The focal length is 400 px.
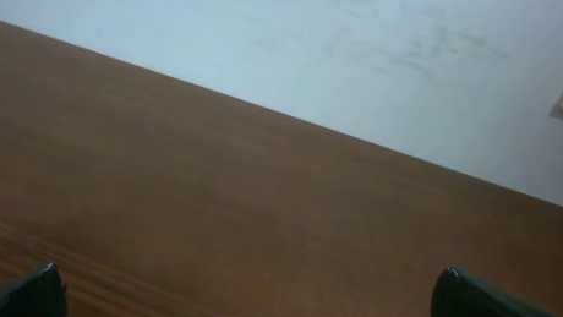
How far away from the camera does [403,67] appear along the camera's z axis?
23.37 inches

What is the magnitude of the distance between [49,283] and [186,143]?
398 millimetres

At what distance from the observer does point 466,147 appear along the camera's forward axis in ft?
2.103

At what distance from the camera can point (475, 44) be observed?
57.2 centimetres

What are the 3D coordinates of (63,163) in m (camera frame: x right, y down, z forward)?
(-0.217, 0.005, 0.377)

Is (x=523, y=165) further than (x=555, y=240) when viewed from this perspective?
Yes

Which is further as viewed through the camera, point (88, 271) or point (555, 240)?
point (555, 240)

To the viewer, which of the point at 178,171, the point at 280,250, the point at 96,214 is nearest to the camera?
the point at 96,214

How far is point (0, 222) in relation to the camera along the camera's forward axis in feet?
0.972

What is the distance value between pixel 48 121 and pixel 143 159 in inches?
4.77

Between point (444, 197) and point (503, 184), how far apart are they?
0.166 m

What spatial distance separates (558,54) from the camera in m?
0.570

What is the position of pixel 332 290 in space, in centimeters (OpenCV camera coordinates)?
(4.3, 11.3, 35.1)

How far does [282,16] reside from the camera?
0.574 metres

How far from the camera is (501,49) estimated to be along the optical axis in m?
0.573

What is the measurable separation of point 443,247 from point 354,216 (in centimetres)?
10.3

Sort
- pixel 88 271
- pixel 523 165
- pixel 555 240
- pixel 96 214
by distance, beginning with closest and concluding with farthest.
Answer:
pixel 88 271, pixel 96 214, pixel 555 240, pixel 523 165

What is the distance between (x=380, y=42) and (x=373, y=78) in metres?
0.055

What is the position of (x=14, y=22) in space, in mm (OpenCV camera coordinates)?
(-445, -226, 612)

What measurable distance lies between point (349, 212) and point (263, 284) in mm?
163

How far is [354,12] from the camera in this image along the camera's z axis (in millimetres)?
564

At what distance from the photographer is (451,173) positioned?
64.3cm
